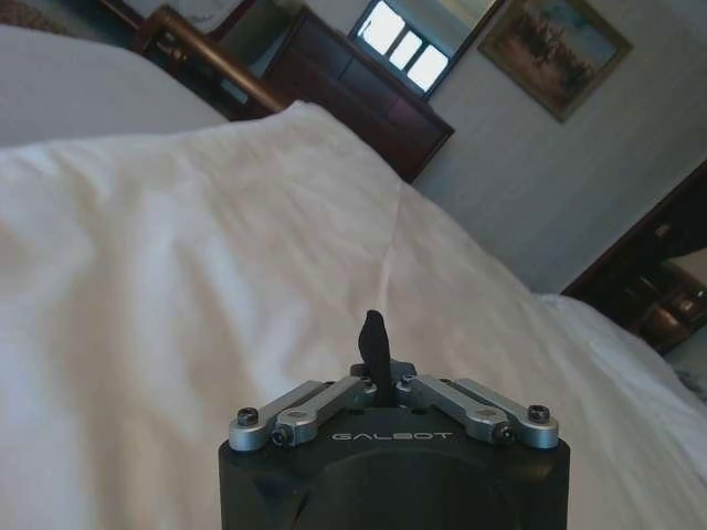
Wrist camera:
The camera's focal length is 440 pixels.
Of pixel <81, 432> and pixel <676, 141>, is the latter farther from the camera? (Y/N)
Y.

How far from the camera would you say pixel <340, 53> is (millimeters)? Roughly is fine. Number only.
2578

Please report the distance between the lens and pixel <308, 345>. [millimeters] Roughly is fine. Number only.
299

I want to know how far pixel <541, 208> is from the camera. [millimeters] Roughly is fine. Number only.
3270

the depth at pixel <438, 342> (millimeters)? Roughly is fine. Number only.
460

